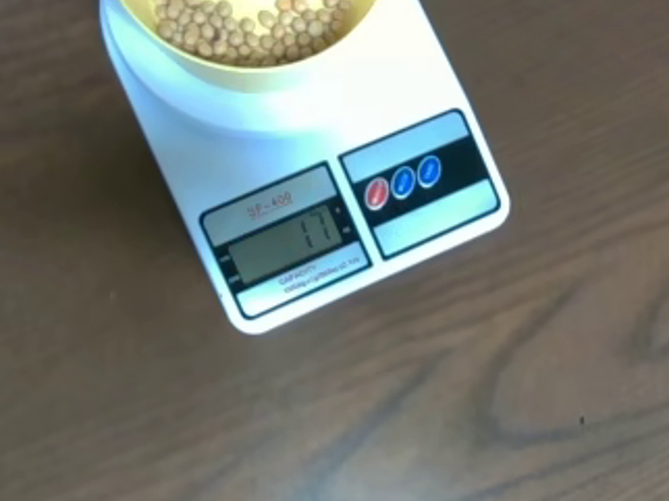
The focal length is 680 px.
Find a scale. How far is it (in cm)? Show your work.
Position in the image: (161, 150)
Opposite edges: (157, 165), (437, 38)
Apparent span = sqrt((437 - 157)^2 + (165 - 38)^2) = 307 px
Actual span: about 15.2 cm
Distance = focal length * actual span / apparent span = 680 * 15.2 / 307 = 33.7 cm
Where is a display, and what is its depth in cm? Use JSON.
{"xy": [287, 238], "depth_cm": 32.2}
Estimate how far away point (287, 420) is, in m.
0.331
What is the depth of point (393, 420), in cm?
33.7
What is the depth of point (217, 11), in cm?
29.5
